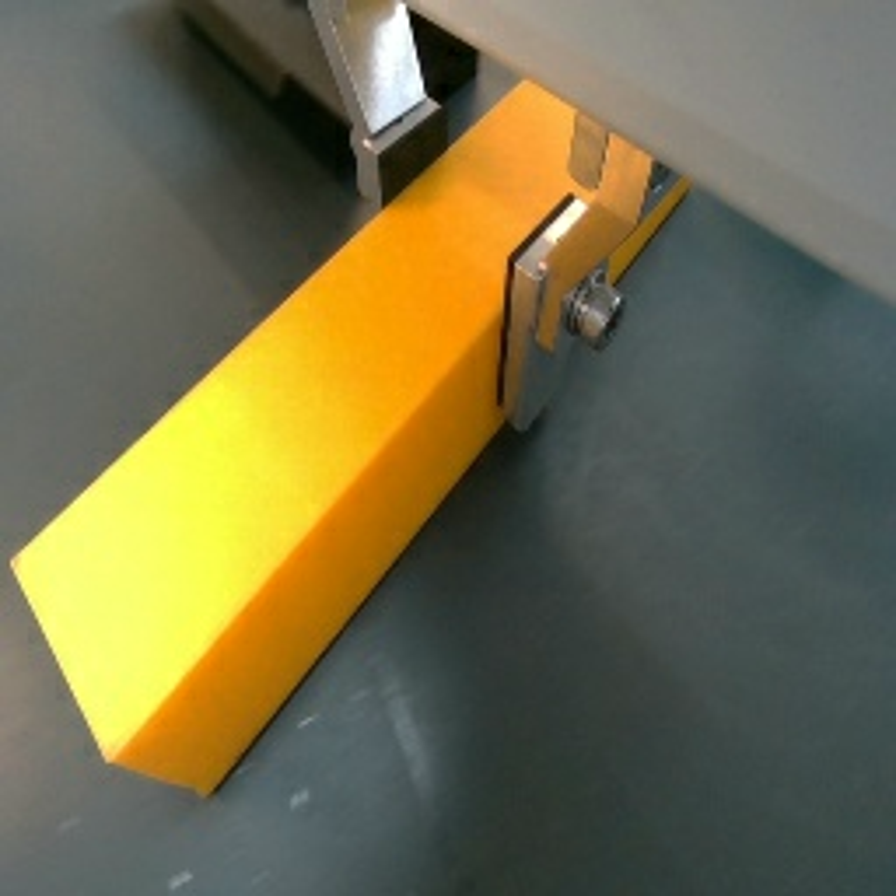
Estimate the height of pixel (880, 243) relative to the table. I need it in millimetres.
around 93 millimetres

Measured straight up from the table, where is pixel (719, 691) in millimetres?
around 0 millimetres

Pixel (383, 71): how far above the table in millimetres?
around 53 millimetres

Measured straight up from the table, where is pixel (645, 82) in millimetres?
around 93 millimetres

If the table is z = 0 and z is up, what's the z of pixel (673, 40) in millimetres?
around 97 millimetres

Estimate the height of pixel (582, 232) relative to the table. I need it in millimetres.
around 52 millimetres

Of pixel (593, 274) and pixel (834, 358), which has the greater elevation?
pixel (593, 274)

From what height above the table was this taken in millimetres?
around 129 millimetres

